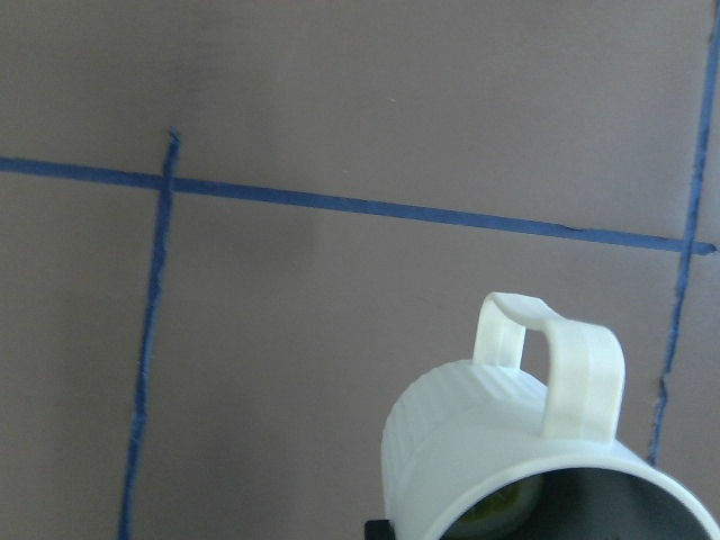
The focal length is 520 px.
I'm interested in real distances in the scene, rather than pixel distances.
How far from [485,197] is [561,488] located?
250 millimetres

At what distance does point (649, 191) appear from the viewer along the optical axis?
0.406 meters

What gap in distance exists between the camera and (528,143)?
38.8cm

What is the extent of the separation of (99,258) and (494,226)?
27.7 cm

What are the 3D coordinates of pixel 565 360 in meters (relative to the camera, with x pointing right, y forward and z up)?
(0.059, 0.150, -0.025)

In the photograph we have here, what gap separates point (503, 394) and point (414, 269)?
0.696 feet

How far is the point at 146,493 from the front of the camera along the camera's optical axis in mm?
362

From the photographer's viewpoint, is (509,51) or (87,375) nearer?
(87,375)

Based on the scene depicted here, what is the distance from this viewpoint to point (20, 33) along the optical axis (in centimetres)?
33.2

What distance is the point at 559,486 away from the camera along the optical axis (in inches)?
6.82

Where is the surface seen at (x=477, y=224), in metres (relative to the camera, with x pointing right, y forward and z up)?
(0.086, 0.385, 0.036)

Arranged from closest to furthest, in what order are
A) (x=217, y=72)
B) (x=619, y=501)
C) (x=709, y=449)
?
(x=619, y=501) → (x=217, y=72) → (x=709, y=449)

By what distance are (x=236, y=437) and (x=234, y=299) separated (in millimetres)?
97

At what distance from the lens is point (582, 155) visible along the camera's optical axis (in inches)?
15.56

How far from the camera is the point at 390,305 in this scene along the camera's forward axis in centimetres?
38.0

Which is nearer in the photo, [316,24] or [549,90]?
[316,24]

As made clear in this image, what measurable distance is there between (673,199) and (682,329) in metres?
0.104

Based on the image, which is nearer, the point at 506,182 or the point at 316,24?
the point at 316,24

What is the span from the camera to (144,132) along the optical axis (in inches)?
13.66

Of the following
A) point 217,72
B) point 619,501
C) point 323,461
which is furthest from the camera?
point 323,461

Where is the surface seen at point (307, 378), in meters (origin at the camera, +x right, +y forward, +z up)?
(-0.038, 0.374, -0.075)

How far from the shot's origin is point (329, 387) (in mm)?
377
